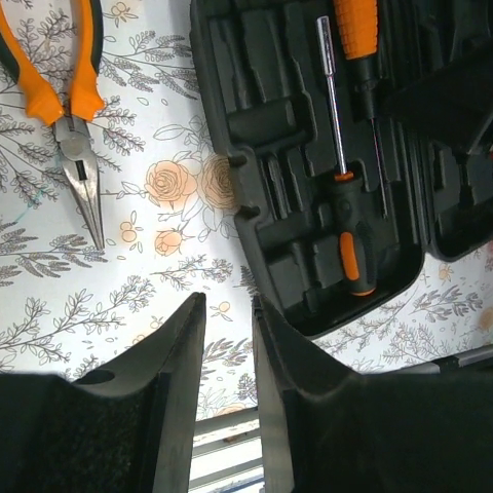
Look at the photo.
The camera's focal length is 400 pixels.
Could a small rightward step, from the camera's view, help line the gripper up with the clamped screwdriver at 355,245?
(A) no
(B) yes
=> (B)
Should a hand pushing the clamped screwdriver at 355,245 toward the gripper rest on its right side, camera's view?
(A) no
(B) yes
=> (B)
